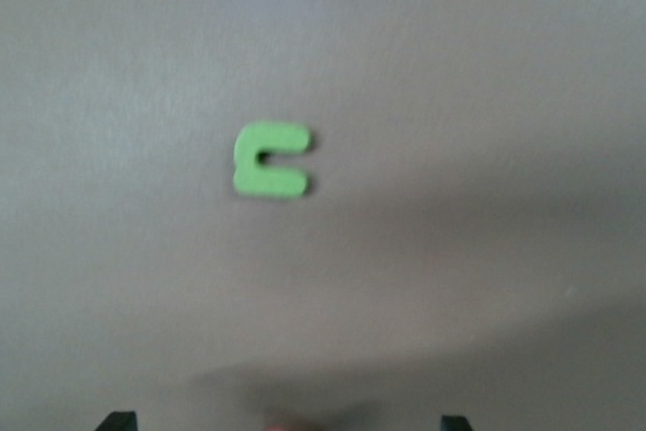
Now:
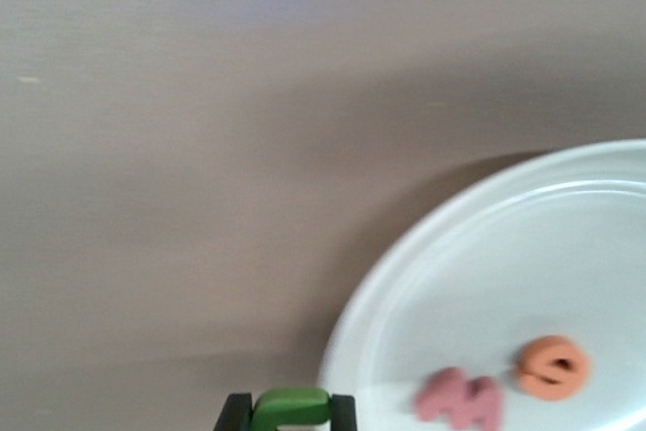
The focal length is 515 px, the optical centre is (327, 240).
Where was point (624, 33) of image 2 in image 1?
out of view
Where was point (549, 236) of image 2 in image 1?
out of view
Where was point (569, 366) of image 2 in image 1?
out of view
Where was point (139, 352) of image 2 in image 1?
out of view
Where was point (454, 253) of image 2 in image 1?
out of view
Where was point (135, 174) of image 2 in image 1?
out of view
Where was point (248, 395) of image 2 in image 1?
on the gripper
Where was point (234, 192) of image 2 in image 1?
out of view
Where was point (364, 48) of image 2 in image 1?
out of view
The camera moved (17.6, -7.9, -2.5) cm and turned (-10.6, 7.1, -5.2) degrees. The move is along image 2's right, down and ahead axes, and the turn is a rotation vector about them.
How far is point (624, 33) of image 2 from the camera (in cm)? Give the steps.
Same point in image 1: out of view, so can't triangulate
Depth by eye ≈ 16.5 cm
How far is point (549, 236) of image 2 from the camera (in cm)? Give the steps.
Same point in image 1: out of view, so can't triangulate
Depth by eye ≈ 18.3 cm
